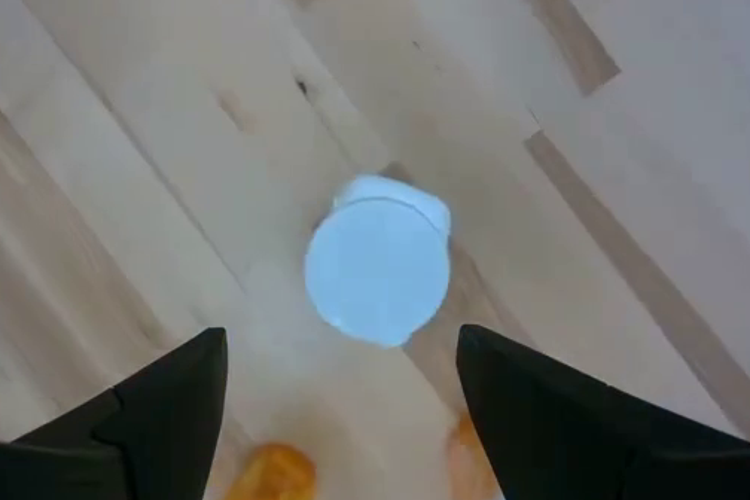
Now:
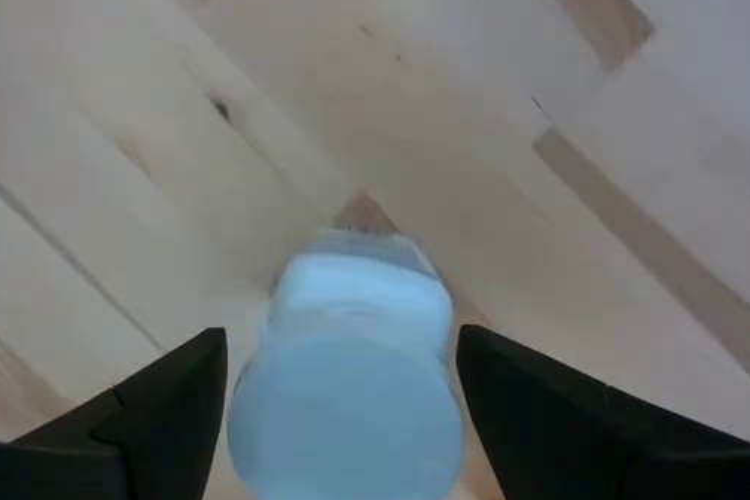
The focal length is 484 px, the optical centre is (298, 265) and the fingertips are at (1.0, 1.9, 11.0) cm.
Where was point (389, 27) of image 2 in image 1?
[433, 44]
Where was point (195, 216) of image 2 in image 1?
[270, 167]
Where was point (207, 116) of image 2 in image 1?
[292, 92]
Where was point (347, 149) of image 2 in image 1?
[391, 128]
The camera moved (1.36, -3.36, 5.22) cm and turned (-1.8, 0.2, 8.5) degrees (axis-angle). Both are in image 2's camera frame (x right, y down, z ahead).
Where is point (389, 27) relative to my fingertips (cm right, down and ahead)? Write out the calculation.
In image 1: (433, 44)
Lens distortion: small, but there's too little parallax to triangulate reliably
Depth ≈ 14.0 cm
Right of the camera = (x − centre x) × depth / focal length = (389 − 298) × 14.0 / 484 = 2.6 cm
Down from the camera = (y − centre y) × depth / focal length = (27 − 265) × 14.0 / 484 = -6.9 cm
Offset = (right, down, depth) − fingertips = (2.6, -6.9, 14.0) − (1.0, 1.9, 11.0) = (1.6, -8.8, 3.0) cm
Between the fingers? no
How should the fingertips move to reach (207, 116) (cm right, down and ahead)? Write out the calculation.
In image 1: (292, 92)
Lens distortion: small
With the camera's turn undone = (292, 92) rotated by (1.8, -0.2, -8.5) degrees = (263, 78)
Disparity in x = 263 − 207 = 56 px
Pixels from centre = 263 − 298 = -35 px
Depth = (focal length × move right − pixels from centre × move ahead) / disparity = (484 × 1.36 − (-35) × 5.22) / 56 = (658.24 − (-182.7)) / 56 = 840.94 / 56 = 15.0 cm
Right of the camera = (x − centre x) × depth / focal length = (207 − 298) × 15.0 / 484 = -2.8 cm
Down from the camera = (y − centre y) × depth / focal length = (116 − 265) × 15.0 / 484 = -4.6 cm
Offset = (right, down, depth) − fingertips = (-2.8, -4.6, 15.0) − (1.0, 1.9, 11.0) = (-3.8, -6.5, 4.0) cm
Between the fingers? no
